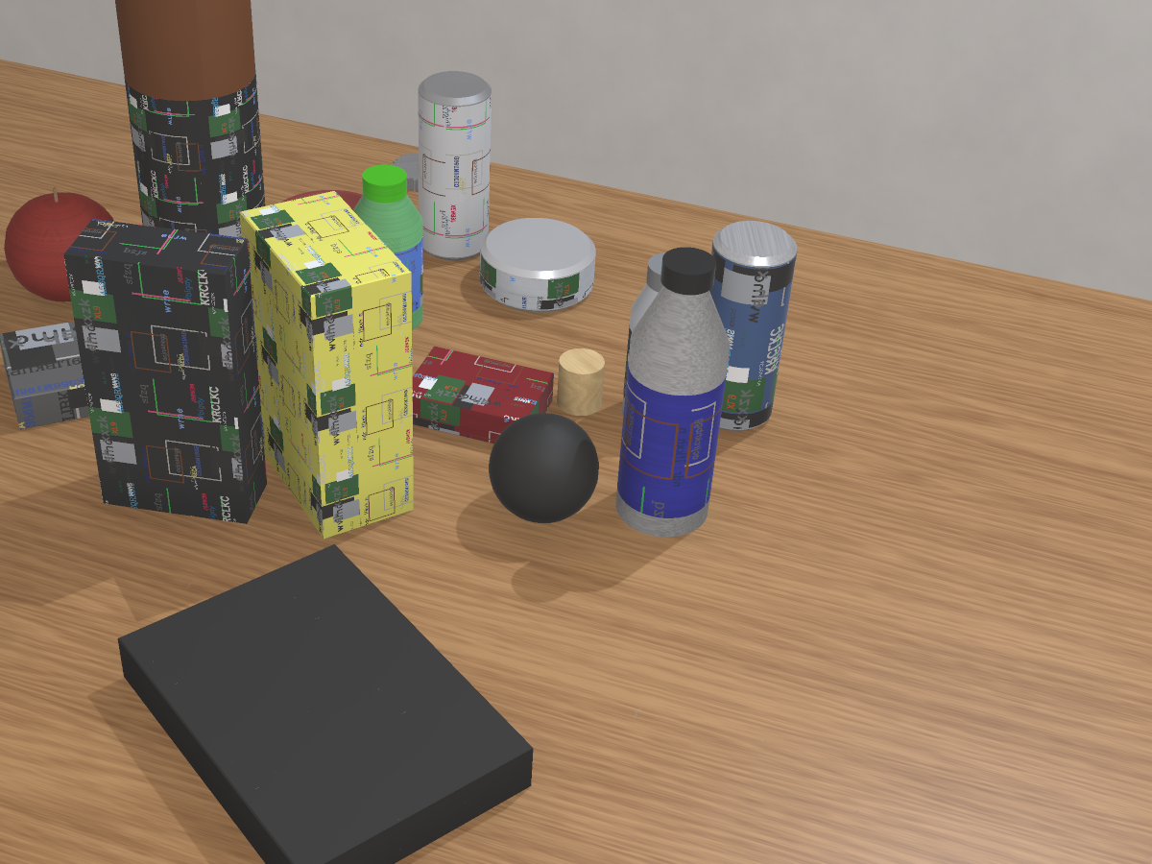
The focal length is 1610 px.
From where the picture was taken, the bottle at pixel (x=673, y=401) is about 0.92 metres away.
From where the picture was taken, the spot at (x=696, y=279) is about 0.88 metres away.
From where the picture was taken, the box at pixel (x=332, y=360) is about 0.89 metres away.
From where the picture was taken, the spot at (x=833, y=75) is about 1.37 metres away.
From where the picture was taken, the spot at (x=461, y=629) is about 0.90 metres away.
From where the picture was taken, the ball at pixel (x=543, y=468) is about 0.94 metres away.
Of the spot at (x=151, y=640) and the spot at (x=1020, y=53), the more distant from the viewpoint is the spot at (x=1020, y=53).
With the spot at (x=285, y=277) set to zero depth, the spot at (x=771, y=420) sits at 0.20 metres.
